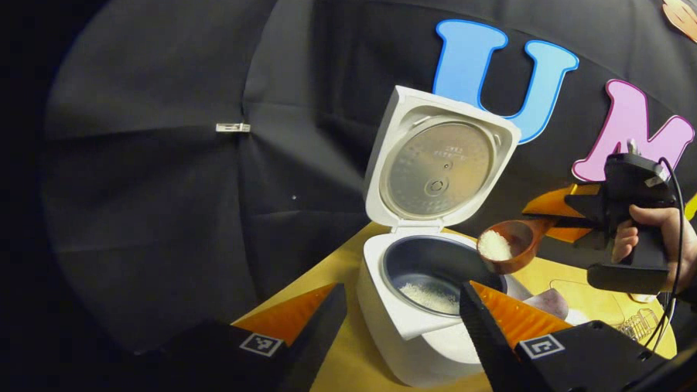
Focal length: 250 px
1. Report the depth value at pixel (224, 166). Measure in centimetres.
62.1 cm
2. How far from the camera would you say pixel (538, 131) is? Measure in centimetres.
41.2 cm
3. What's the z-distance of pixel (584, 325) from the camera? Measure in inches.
2.0 in
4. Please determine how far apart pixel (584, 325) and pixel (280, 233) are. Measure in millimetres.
815 mm
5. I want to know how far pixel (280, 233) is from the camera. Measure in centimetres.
79.8 cm
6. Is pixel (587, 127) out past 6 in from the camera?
yes
